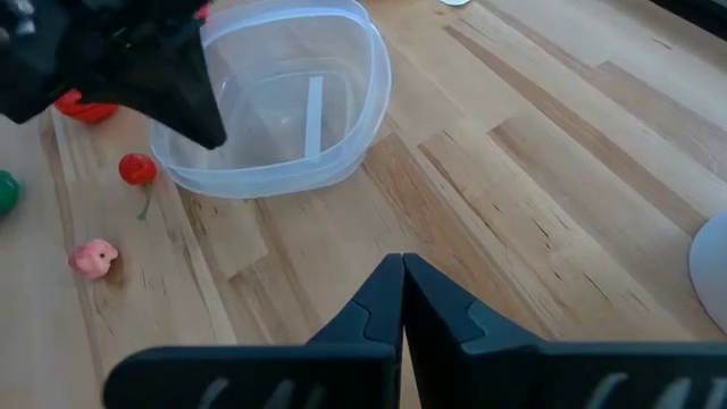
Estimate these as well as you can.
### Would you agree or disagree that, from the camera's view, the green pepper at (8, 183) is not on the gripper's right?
agree

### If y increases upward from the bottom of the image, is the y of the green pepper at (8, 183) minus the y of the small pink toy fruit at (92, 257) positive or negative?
positive

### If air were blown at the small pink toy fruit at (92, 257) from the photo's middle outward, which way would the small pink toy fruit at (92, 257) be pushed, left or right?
left

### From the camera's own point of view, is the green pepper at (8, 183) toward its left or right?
left

